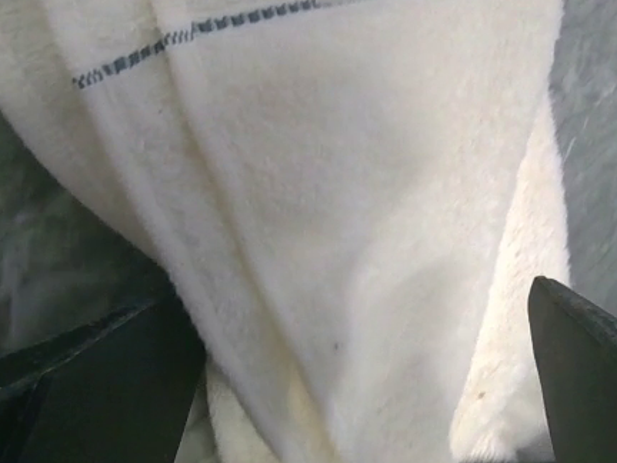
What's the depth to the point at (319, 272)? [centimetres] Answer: Roughly 15.0 cm.
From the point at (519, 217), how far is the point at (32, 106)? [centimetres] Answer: 15.3 cm
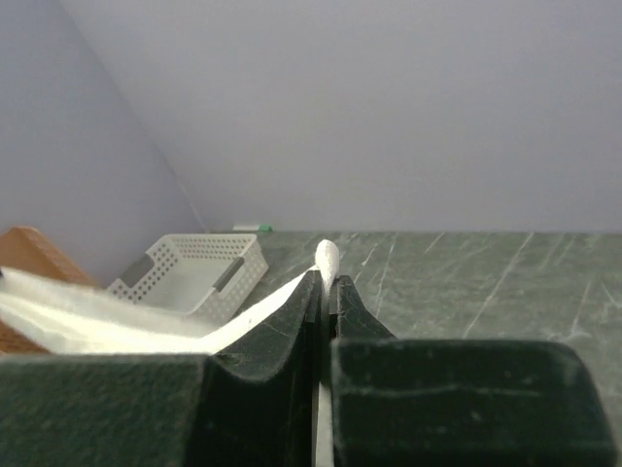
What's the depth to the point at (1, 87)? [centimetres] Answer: Roughly 78.8 cm.
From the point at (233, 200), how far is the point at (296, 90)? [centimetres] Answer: 36.5 cm
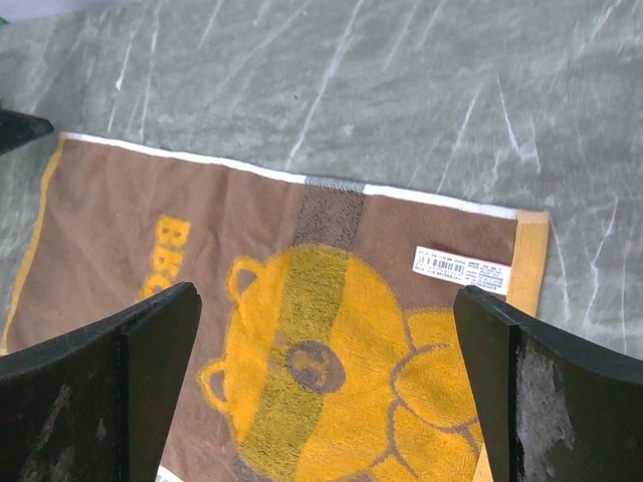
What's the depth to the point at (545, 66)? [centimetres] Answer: Roughly 24.4 cm.
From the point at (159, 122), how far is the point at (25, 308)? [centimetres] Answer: 25.2 cm
